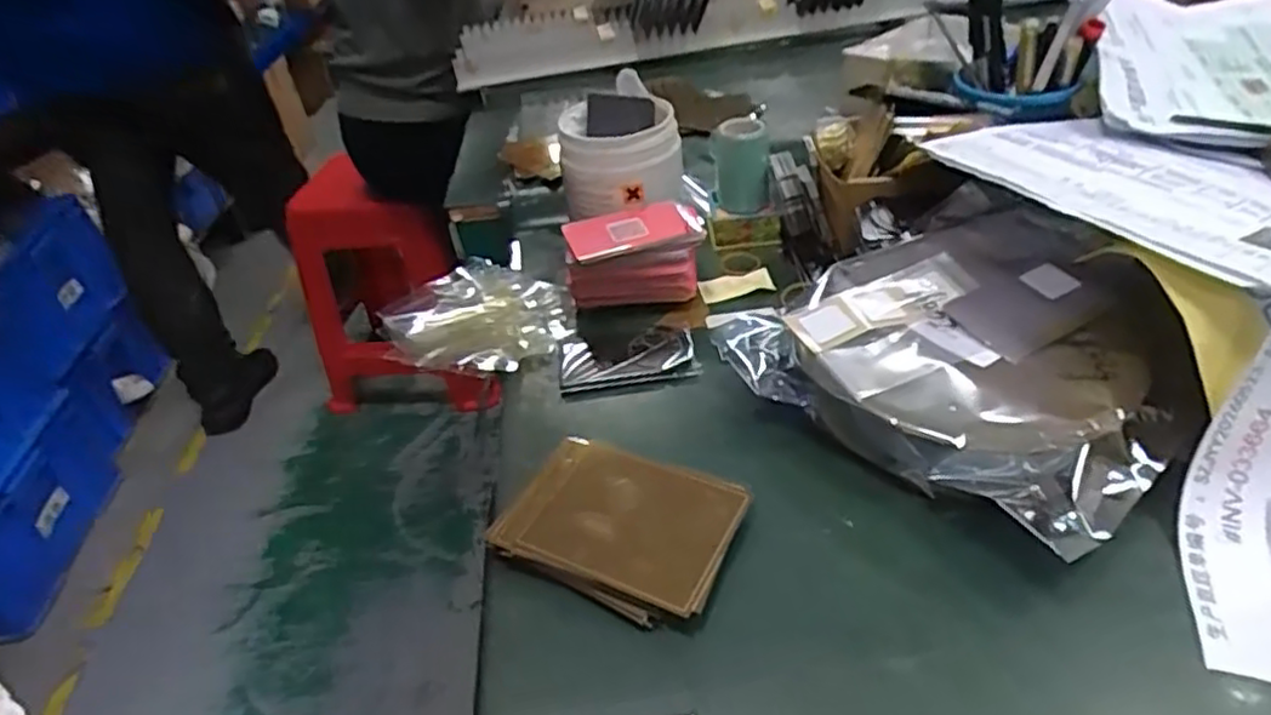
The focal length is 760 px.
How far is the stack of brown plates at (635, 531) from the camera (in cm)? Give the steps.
Endpoints: (517, 494), (716, 582)
True size ≈ 11.2 cm
Size in pixels = √((716 - 517)² + (582 - 494)²) = 218 px
Depth = focal length · true size / size in pixels = 760 · 11.2 / 218 = 39.0 cm
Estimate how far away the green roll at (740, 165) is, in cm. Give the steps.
Endpoints: (740, 117), (740, 215)
True size ≈ 7.6 cm
Size in pixels = 215 - 117 = 98 px
Depth = focal length · true size / size in pixels = 760 · 7.6 / 98 = 58.9 cm
